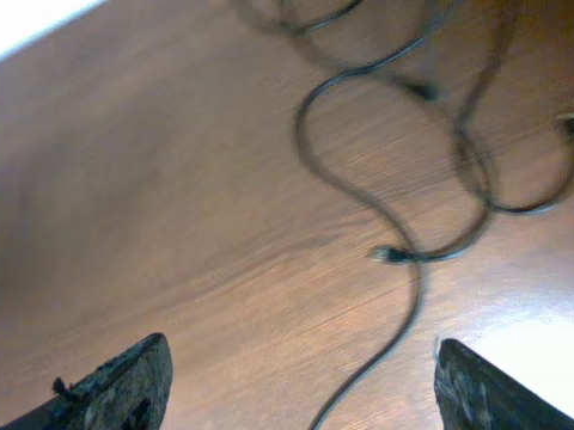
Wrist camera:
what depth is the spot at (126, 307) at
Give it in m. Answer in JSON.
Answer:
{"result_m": 0.446}
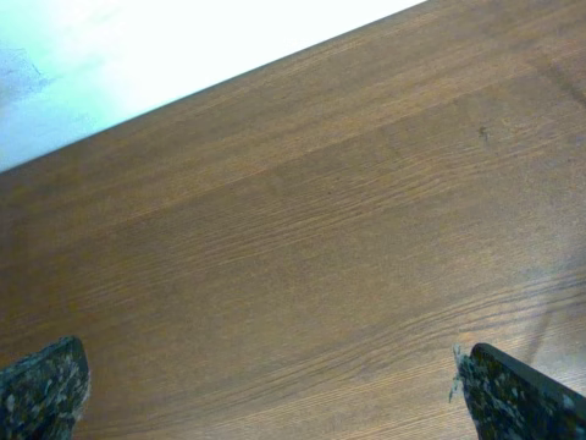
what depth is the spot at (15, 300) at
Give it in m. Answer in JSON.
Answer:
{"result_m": 0.548}
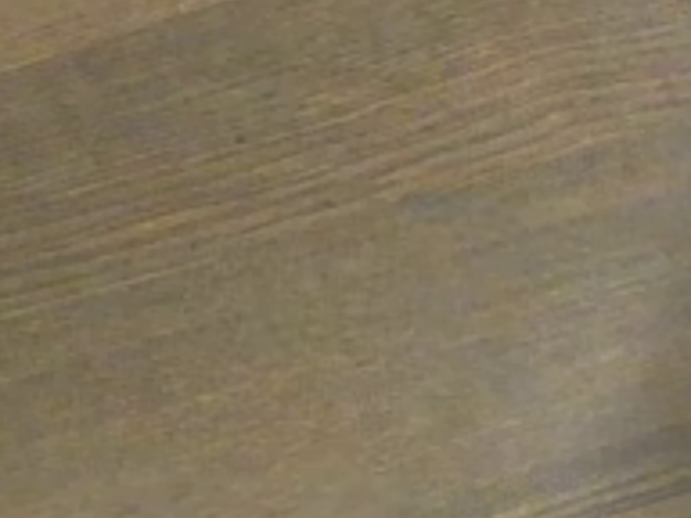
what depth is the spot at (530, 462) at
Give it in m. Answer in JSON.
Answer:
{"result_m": 0.474}
